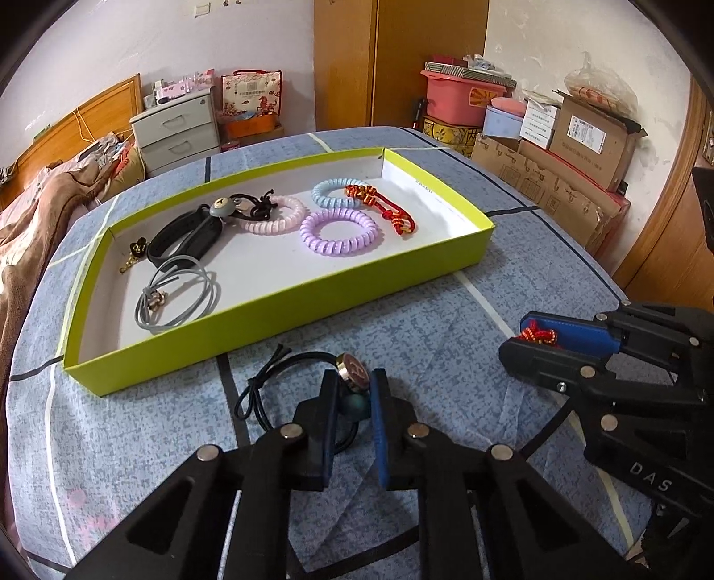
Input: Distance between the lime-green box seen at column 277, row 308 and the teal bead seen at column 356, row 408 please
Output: Around 57 mm.
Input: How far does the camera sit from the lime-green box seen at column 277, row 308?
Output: Around 123 mm.
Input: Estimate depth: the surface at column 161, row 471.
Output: Around 89 mm.
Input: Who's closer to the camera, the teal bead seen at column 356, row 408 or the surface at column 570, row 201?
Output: The teal bead seen at column 356, row 408.
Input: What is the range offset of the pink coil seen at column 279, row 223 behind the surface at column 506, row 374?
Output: Around 61 mm.
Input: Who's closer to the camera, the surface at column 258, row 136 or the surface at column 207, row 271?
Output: The surface at column 207, row 271.
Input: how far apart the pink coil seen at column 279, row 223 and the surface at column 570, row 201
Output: Around 626 mm.
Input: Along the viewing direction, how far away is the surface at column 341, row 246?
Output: Around 174 mm.
